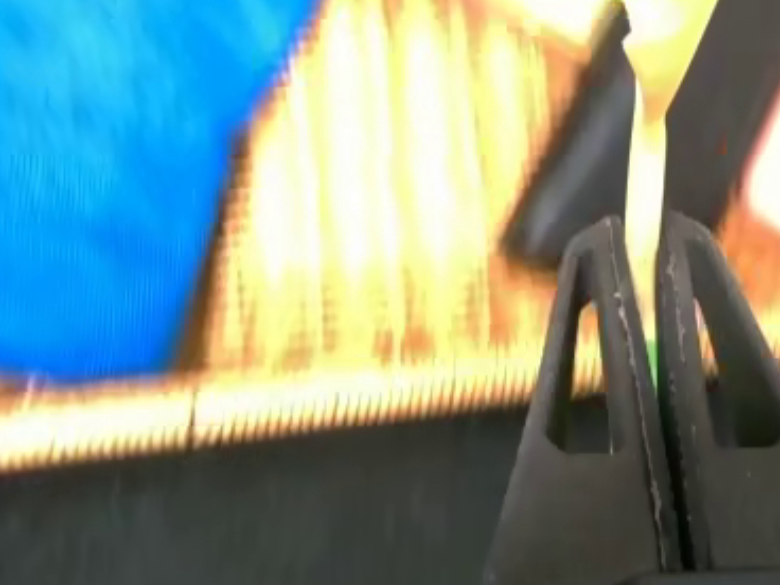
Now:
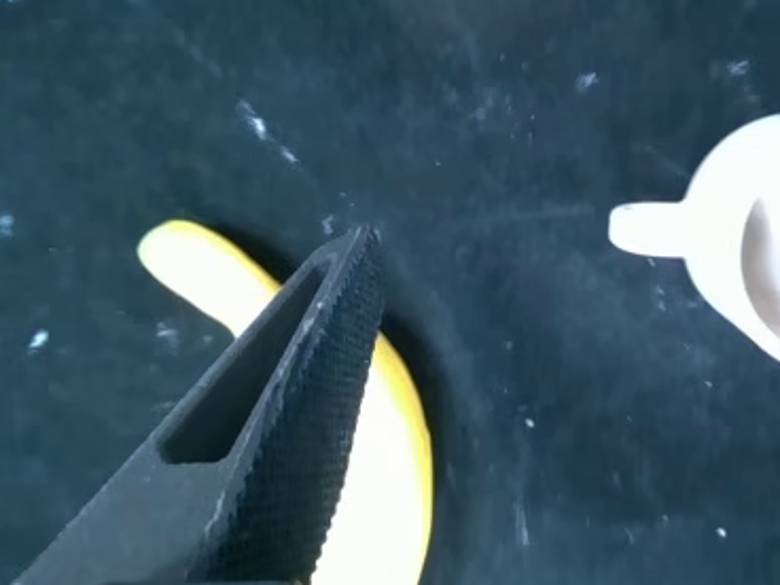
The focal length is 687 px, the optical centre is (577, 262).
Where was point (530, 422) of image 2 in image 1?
out of view
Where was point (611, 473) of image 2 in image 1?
out of view
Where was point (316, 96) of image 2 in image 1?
out of view
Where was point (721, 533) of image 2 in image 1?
out of view
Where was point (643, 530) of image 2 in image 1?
out of view
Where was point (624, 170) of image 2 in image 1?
out of view
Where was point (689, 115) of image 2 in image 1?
out of view
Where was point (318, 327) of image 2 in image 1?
on the gripper
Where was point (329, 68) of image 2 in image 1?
out of view
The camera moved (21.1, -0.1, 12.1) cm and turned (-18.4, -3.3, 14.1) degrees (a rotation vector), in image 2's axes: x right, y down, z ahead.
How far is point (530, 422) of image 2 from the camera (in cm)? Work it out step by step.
Same point in image 1: out of view, so can't triangulate
Estimated depth ≈ 17.6 cm
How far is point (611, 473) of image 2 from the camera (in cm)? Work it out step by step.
Same point in image 1: out of view, so can't triangulate
Estimated depth ≈ 18.1 cm
